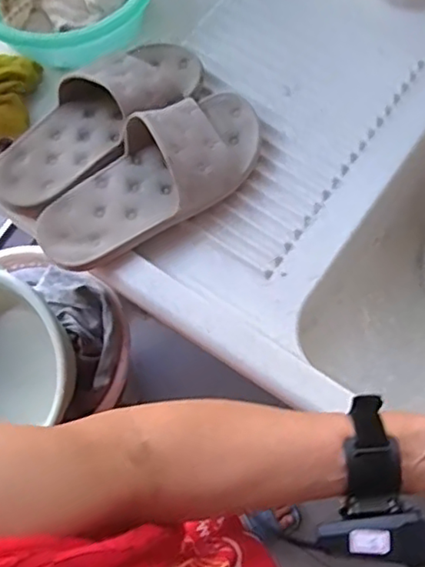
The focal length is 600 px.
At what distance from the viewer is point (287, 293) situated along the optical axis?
627mm

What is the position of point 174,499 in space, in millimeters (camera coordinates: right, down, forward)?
(-24, 134, 364)

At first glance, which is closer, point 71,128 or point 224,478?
point 224,478

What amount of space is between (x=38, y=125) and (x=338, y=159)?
0.332m

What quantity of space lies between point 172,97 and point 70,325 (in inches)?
18.91

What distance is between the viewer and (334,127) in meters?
0.707

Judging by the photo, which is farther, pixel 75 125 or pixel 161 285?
pixel 75 125

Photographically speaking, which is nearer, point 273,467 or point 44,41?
point 273,467

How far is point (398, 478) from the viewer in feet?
1.237

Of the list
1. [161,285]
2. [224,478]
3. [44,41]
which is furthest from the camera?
[44,41]

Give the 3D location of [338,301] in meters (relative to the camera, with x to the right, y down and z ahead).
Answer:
(0.151, 0.022, 0.709)

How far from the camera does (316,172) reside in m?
0.680

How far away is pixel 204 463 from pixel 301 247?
336mm

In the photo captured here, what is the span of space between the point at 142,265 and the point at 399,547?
0.383m

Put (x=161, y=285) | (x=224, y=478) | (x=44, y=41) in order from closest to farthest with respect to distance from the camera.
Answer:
(x=224, y=478) → (x=161, y=285) → (x=44, y=41)

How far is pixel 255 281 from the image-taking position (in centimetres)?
63.3

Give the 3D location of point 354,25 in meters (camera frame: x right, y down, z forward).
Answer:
(0.174, -0.311, 0.754)

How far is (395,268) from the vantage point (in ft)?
2.431

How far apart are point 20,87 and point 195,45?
0.699 feet

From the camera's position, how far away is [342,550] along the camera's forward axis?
384 millimetres

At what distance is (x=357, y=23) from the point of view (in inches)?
29.68

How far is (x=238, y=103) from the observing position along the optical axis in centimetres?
69.4

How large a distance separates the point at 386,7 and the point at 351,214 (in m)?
0.279
